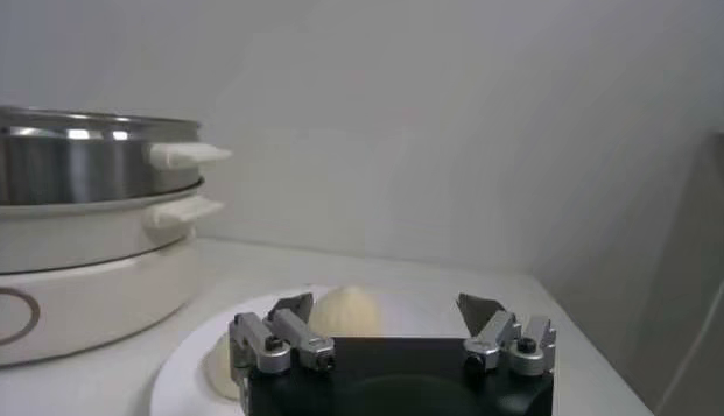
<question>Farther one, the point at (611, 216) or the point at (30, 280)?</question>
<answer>the point at (611, 216)</answer>
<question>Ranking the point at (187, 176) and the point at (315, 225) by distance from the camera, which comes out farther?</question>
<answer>the point at (315, 225)</answer>
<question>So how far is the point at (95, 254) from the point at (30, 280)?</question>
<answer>~4.8 cm</answer>
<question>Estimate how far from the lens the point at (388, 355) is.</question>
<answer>~15.5 cm</answer>
